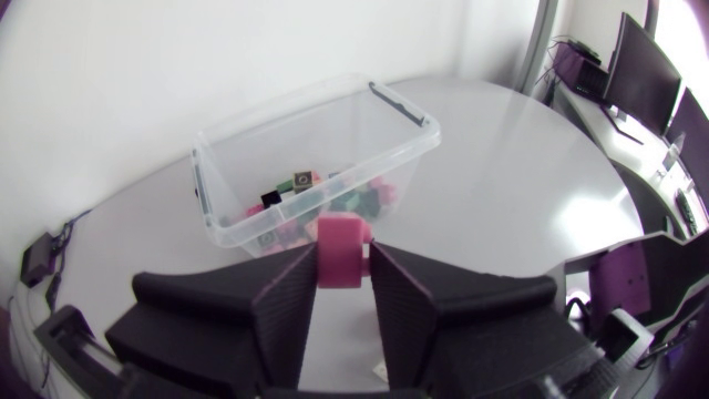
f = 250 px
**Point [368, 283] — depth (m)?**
It's 0.336 metres away.

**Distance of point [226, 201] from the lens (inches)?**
12.4 inches.

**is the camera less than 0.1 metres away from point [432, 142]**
no

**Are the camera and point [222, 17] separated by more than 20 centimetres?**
yes

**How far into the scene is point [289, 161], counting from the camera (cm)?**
Close to 40.8 centimetres.

